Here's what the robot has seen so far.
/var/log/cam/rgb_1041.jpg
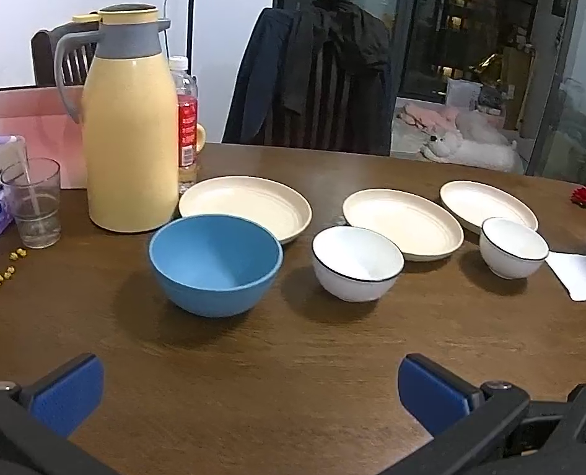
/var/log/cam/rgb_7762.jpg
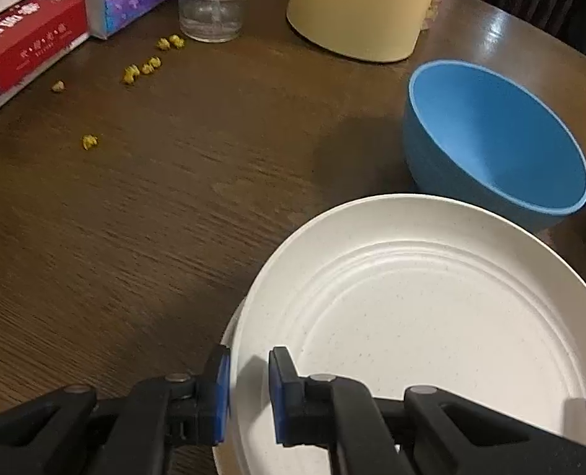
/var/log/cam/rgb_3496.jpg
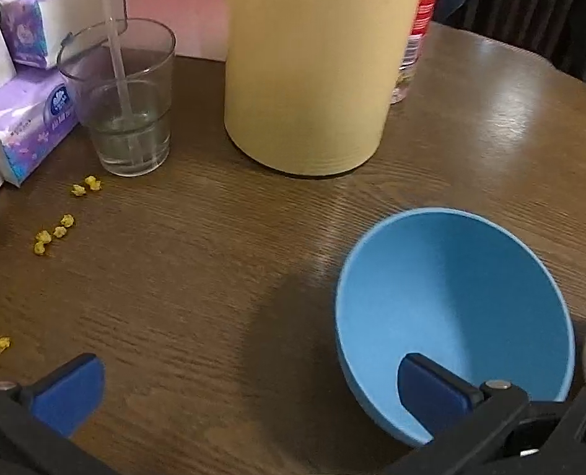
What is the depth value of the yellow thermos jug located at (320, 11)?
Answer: 0.258 m.
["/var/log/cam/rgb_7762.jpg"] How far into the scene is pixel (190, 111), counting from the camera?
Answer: 0.338 m.
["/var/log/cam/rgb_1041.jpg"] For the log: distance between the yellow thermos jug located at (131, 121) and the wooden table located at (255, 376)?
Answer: 0.352 m.
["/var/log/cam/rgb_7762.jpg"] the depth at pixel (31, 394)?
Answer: 0.200 m.
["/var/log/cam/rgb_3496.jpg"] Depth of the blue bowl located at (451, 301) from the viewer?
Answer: 0.300 m.
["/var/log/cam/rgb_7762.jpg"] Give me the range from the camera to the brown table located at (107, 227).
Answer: 0.266 m.
